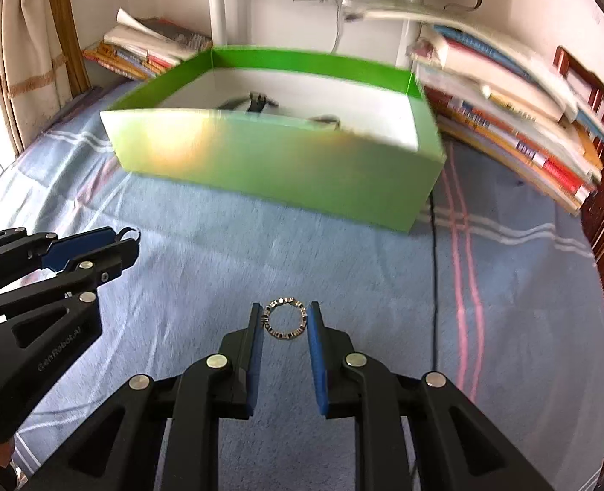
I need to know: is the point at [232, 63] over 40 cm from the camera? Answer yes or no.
No.
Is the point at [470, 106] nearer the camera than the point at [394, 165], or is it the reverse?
The point at [394, 165].
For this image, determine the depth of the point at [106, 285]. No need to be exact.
15 cm.
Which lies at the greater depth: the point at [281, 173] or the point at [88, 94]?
The point at [88, 94].
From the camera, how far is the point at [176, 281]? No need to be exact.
16 cm.
